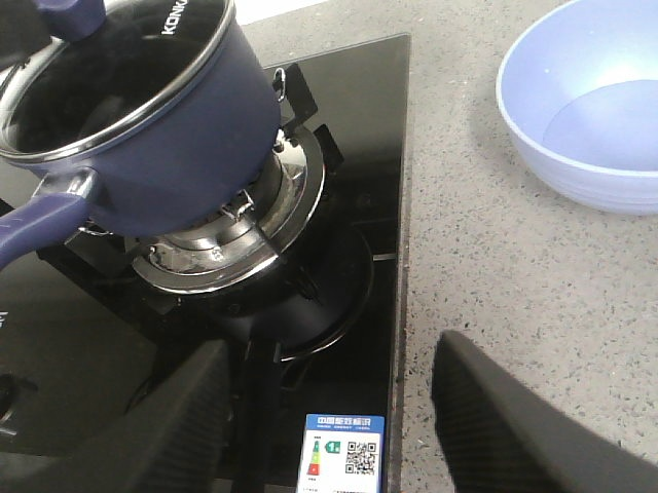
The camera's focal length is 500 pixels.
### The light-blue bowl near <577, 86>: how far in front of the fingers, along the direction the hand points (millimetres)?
about 244 millimetres

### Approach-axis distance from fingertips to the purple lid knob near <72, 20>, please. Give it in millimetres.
about 203 millimetres

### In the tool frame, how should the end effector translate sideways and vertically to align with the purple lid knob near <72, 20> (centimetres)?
13.9 centimetres to the left; 8.4 centimetres up

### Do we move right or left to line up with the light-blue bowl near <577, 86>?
right

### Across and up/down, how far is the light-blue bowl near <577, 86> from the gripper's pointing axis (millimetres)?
162 millimetres to the right; 46 millimetres up

